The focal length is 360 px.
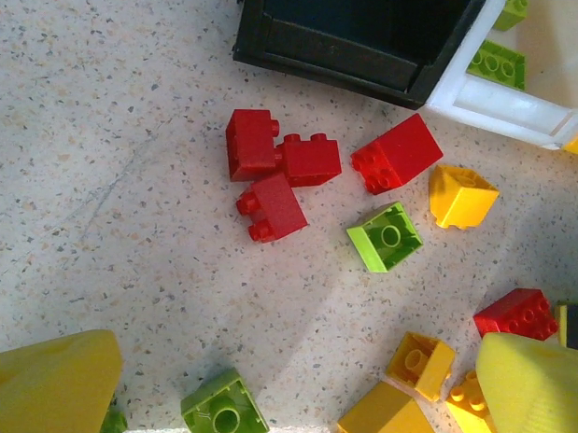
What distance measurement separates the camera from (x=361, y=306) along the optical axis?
22.8 centimetres

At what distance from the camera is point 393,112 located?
25.5 centimetres

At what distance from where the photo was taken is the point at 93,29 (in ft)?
0.66

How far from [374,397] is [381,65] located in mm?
195

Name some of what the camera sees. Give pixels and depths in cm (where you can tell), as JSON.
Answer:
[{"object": "black container", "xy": [367, 41]}, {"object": "white container", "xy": [502, 109], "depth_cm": 23.5}]

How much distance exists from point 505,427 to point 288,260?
0.480ft

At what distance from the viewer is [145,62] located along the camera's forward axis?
20.7 cm

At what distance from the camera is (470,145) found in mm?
272

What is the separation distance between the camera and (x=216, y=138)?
21.3 centimetres

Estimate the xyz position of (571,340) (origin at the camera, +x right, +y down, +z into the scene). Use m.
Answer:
(0.190, 0.083, 0.239)

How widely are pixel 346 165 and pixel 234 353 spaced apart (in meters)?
0.13

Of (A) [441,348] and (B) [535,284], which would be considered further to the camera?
(B) [535,284]

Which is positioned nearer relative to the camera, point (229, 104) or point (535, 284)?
point (229, 104)

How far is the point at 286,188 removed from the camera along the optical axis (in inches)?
7.44

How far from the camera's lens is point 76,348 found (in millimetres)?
79

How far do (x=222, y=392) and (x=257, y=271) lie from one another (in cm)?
6.5

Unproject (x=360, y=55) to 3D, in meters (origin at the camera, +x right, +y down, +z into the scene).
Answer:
(0.041, -0.091, 0.204)
